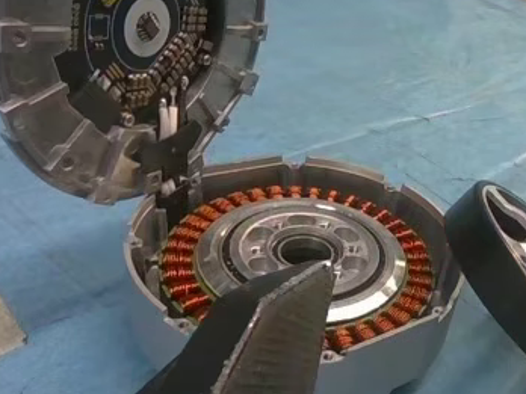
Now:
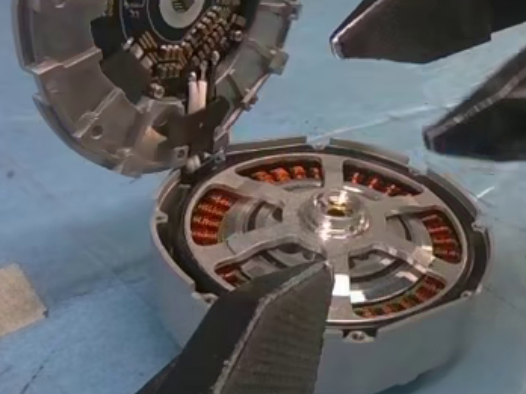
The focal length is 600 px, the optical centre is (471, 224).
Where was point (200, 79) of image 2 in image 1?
[170, 104]
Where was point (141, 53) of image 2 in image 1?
[108, 84]
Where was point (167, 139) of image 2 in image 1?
[140, 165]
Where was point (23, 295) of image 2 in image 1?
[3, 322]
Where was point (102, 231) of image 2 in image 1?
[80, 255]
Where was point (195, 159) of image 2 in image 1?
[170, 183]
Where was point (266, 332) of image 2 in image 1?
on the gripper
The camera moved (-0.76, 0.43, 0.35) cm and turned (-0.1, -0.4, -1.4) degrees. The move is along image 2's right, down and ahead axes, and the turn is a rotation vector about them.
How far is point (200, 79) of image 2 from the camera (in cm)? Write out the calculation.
Same point in image 1: (170, 104)
Lens distortion: small
Corrected for the turn = (170, 104) rotated by (0.1, 0.4, 1.4) degrees = (178, 96)
Disparity in x = 178 − 200 = -22 px
Pixels from centre = 178 − 471 = -293 px
Depth = (focal length × move right − pixels from centre × move ahead) ÷ disparity = (600 × (-0.76) − (-293) × 0.35) ÷ (-22) = (-456 − (-102.55)) ÷ (-22) = -353.45 ÷ (-22) = 16.1 cm
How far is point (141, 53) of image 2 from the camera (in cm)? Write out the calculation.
Same point in image 1: (108, 84)
Lens distortion: too large to triangulate
Estimated depth ≈ 13.7 cm
